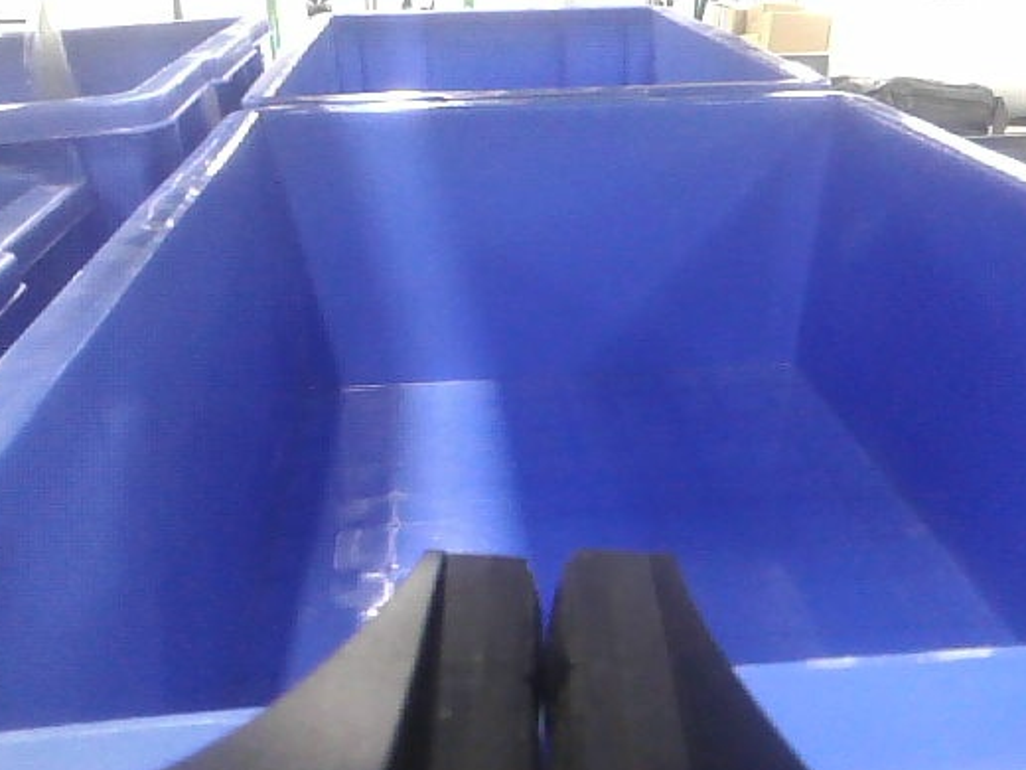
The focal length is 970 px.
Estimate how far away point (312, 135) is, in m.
0.536
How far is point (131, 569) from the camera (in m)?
0.278
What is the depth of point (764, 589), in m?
0.416
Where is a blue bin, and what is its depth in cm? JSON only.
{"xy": [513, 52], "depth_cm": 88.6}
